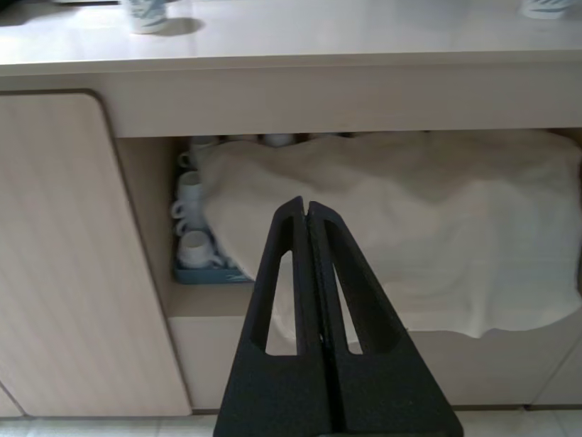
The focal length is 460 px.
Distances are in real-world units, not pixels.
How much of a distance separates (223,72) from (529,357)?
0.855m

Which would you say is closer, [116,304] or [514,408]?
[116,304]

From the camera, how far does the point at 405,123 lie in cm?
60.7

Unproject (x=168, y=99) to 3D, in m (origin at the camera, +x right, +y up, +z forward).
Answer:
(-0.152, 0.148, 0.568)

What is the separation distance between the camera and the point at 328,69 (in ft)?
1.809

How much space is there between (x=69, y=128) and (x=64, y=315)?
40.1 cm

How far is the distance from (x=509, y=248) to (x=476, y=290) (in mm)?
95

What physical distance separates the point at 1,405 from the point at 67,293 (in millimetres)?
493

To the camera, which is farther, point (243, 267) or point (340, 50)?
point (243, 267)

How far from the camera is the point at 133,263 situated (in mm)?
735

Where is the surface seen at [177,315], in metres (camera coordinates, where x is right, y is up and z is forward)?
(-0.216, -0.184, 0.857)

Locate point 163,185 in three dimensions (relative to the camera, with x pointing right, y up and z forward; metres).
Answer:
(-0.237, 0.062, 0.845)

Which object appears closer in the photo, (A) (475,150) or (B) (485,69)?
(B) (485,69)

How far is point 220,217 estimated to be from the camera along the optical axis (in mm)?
846

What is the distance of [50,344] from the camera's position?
0.872 m

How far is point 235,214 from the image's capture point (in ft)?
2.765

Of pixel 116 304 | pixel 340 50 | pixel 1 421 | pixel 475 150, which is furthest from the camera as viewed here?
pixel 1 421

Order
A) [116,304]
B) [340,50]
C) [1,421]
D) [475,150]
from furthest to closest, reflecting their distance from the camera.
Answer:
[1,421]
[475,150]
[116,304]
[340,50]

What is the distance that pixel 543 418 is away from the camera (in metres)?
1.114

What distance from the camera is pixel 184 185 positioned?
88.4 centimetres

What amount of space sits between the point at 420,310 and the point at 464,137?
0.348 m

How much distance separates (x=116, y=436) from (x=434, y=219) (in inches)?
34.62

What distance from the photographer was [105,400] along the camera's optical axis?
3.325ft
